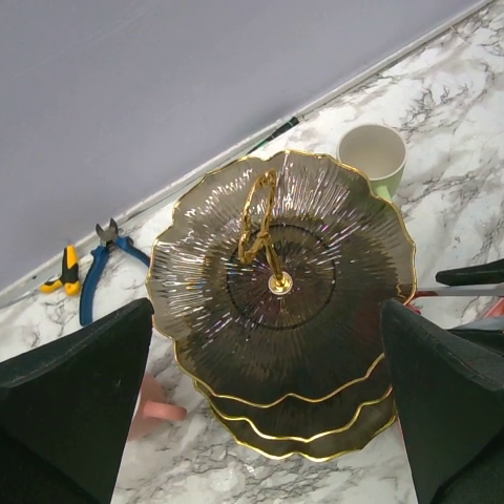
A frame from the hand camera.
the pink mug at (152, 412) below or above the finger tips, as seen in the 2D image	below
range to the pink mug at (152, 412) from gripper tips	304 mm
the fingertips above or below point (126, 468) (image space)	above
